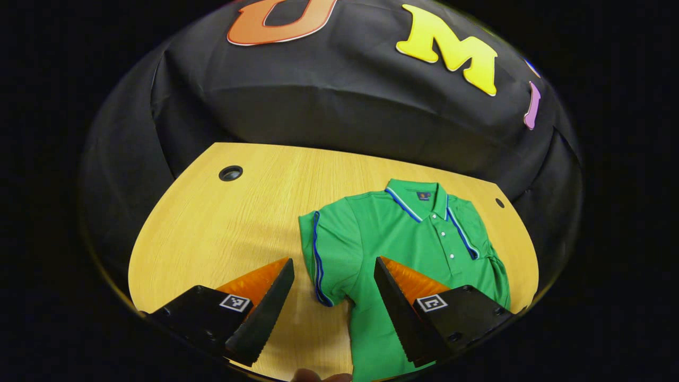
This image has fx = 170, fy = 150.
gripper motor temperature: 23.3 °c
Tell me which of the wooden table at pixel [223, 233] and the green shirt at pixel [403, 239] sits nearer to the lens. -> the wooden table
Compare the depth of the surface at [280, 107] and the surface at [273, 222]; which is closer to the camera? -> the surface at [273, 222]
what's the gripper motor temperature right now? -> 23.3 °c
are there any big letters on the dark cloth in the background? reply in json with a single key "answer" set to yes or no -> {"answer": "yes"}
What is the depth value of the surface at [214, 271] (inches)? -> approximately 6.1 inches
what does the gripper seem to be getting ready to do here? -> it looks like it's about to handle or fold a piece of clothing laid out on the table.
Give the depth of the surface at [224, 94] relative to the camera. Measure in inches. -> approximately 10.8 inches
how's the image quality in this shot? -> it's a fairly bright, clear fisheye view with strong curved distortion and black edges.
